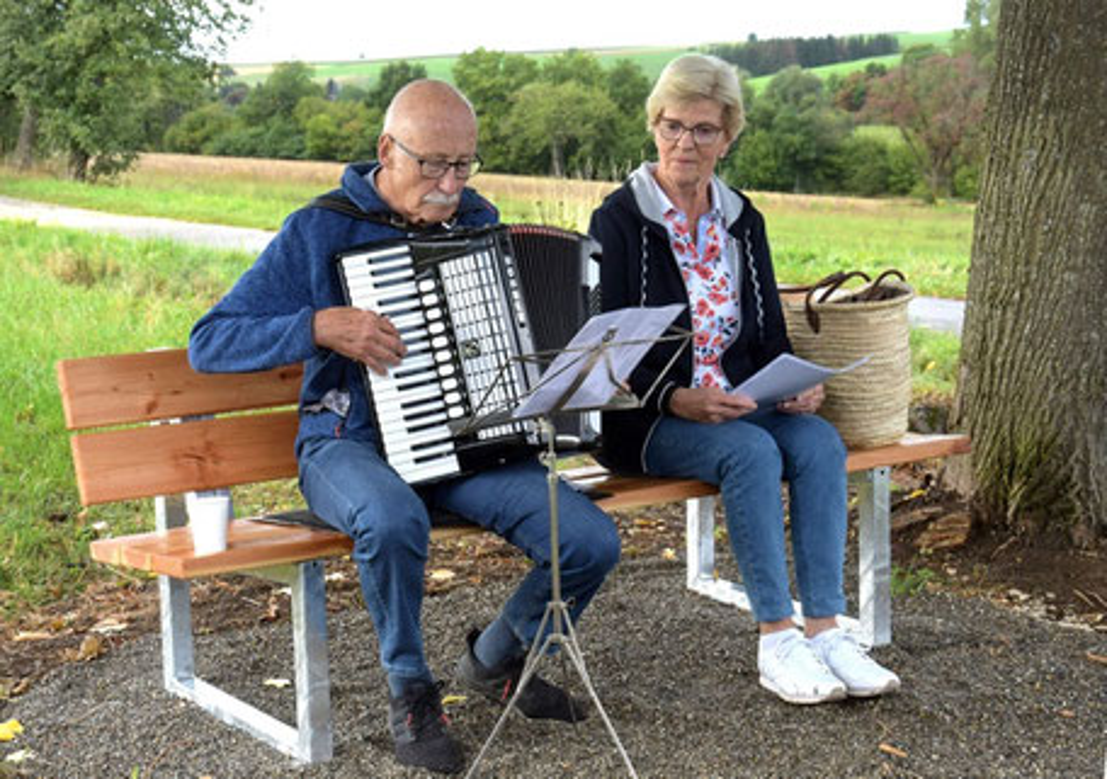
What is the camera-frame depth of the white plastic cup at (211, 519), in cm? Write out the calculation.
Edges: (209, 490), (209, 555)
True span across the view ~ 15.3 cm
Span in pixels = 555 - 490 = 65 px
Focal length ~ 1560 px
Depth = focal length * true span / span in pixels = 1560 * 15.3 / 65 = 367.2 cm
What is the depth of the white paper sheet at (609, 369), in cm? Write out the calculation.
Edges: (512, 417), (684, 305)
True span across the view ~ 43.6 cm
Span in pixels = sqrt((684 - 512)**2 + (417 - 305)**2) = 205 px
Depth = focal length * true span / span in pixels = 1560 * 43.6 / 205 = 331.8 cm
